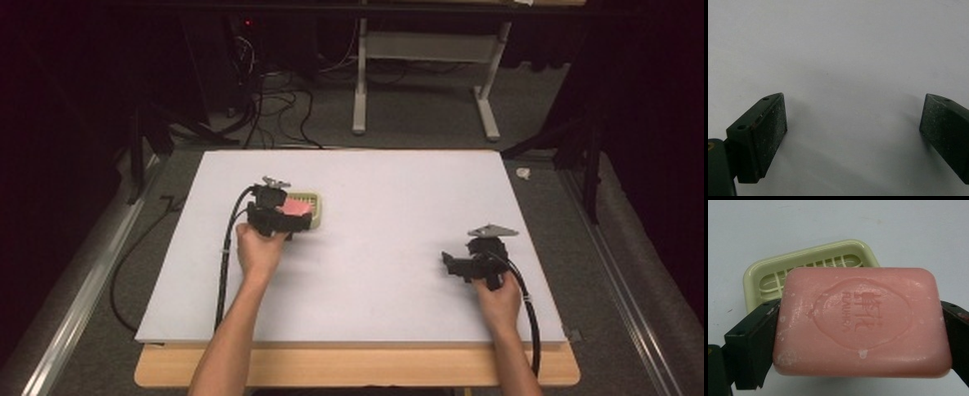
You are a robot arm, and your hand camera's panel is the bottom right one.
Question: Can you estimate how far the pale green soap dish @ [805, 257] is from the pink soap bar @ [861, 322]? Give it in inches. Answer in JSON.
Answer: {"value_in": 5}

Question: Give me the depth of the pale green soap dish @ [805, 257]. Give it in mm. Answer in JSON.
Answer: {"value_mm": 169}

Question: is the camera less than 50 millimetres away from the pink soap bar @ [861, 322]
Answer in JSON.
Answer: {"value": false}

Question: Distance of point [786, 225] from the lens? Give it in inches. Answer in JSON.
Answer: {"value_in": 9}

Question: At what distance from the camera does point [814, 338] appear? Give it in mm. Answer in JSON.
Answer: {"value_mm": 69}

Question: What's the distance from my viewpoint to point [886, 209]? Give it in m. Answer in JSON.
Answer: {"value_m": 0.25}

